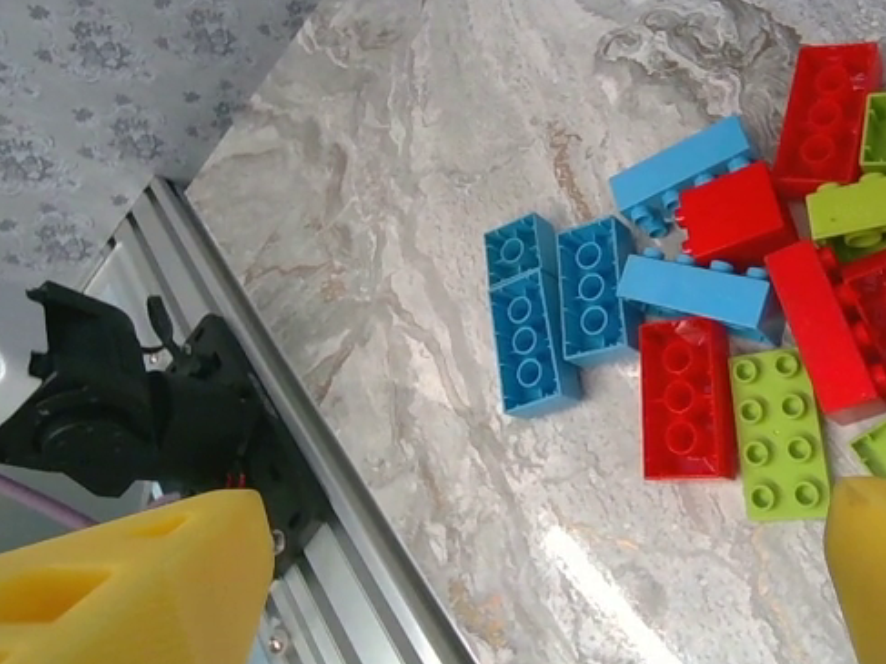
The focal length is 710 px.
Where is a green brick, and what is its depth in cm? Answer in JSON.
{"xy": [777, 419], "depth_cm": 27.3}
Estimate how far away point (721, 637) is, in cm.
26.6
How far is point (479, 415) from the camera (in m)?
0.362
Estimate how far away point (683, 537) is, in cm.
28.6
